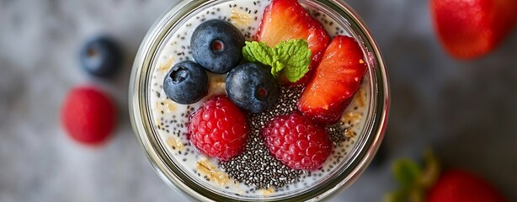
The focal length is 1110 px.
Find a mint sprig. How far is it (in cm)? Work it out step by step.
Location: (281, 57)
Edge pixels: (242, 50), (310, 63)
Size in pixels = sqrt((310 - 242)**2 + (63 - 50)**2) = 69 px
Physical size ~ 2.1 cm
Depth = focal length * physical size / size in pixels = 1110 * 2.1 / 69 = 33.8 cm
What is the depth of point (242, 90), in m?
0.335
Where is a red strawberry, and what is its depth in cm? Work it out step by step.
Location: (334, 81)
Edge pixels: (314, 119), (354, 40)
Size in pixels = sqrt((354 - 314)**2 + (119 - 40)**2) = 89 px
Physical size ~ 2.7 cm
Depth = focal length * physical size / size in pixels = 1110 * 2.7 / 89 = 33.7 cm
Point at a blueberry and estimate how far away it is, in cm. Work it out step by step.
Location: (217, 45)
Edge pixels: (199, 24), (233, 66)
Size in pixels = sqrt((233 - 199)**2 + (66 - 24)**2) = 54 px
Physical size ~ 1.7 cm
Depth = focal length * physical size / size in pixels = 1110 * 1.7 / 54 = 34.9 cm
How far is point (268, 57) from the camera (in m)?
0.341
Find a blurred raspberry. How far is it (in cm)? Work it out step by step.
Location: (88, 115)
Edge pixels: (76, 87), (100, 142)
Size in pixels = sqrt((100 - 76)**2 + (142 - 87)**2) = 60 px
Physical size ~ 2.4 cm
Depth = focal length * physical size / size in pixels = 1110 * 2.4 / 60 = 44.4 cm
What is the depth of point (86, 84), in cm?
44.7
